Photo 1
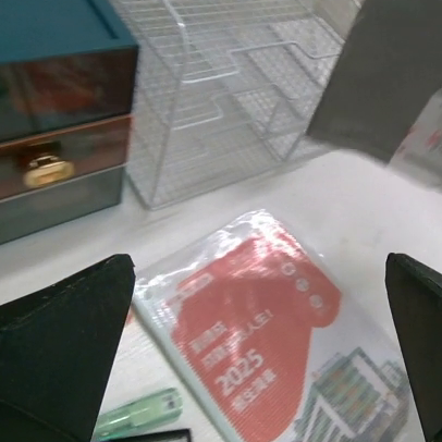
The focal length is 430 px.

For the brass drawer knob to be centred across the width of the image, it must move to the right.
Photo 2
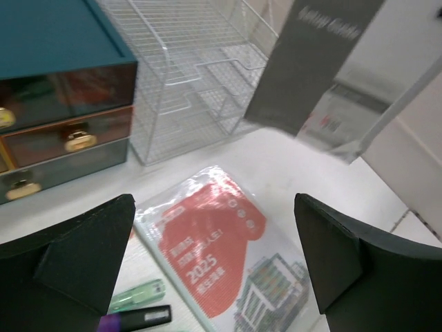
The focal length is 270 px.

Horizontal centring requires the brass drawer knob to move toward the right.
